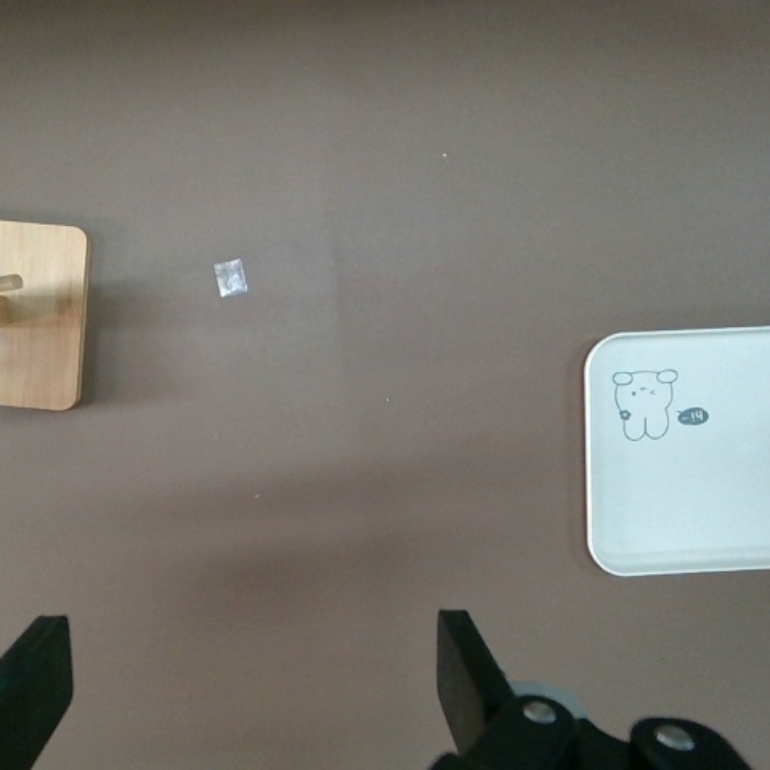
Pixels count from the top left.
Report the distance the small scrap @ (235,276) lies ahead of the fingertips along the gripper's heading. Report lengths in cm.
39.5 cm
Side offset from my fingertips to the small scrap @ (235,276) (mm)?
left 45 mm
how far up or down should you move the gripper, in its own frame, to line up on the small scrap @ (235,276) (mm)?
up 129 mm
